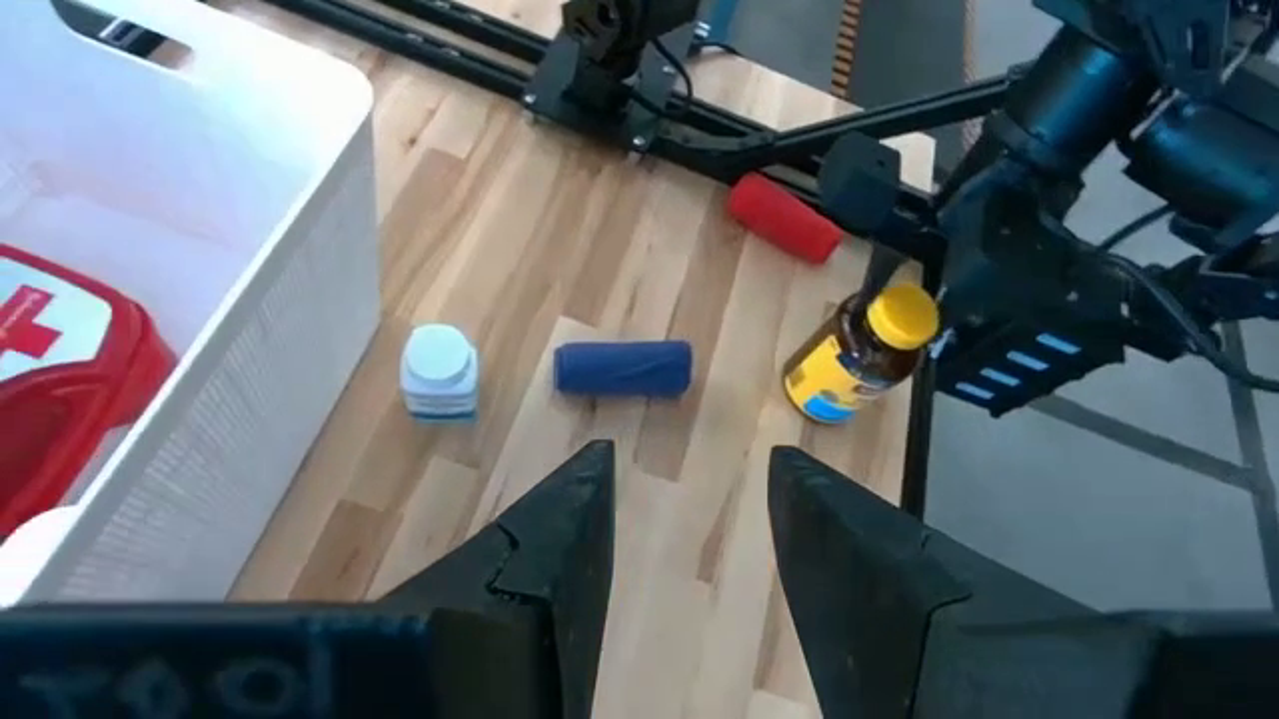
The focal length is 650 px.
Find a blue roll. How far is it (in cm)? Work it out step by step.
Position in the image: (602, 368)
Endpoints: (554, 369), (692, 369)
Span in the image = 692 − 554 = 138 px
Actual span ≈ 10.6 cm
Depth = focal length × actual span / span in the image = 650 × 10.6 / 138 = 49.9 cm
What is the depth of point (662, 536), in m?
0.476
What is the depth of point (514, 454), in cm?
47.7
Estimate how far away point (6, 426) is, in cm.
34.1
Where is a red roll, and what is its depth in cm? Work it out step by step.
Position in the image: (766, 208)
Endpoints: (733, 187), (831, 253)
Span in the image = √((831 − 733)² + (253 − 187)²) = 118 px
Actual span ≈ 10.9 cm
Depth = focal length × actual span / span in the image = 650 × 10.9 / 118 = 60.0 cm
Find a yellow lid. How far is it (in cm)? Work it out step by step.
Position in the image: (904, 318)
Endpoints: (881, 293), (927, 340)
Span in the image = √((927 − 881)² + (340 − 293)²) = 66 px
Actual span ≈ 4.4 cm
Depth = focal length × actual span / span in the image = 650 × 4.4 / 66 = 43.3 cm
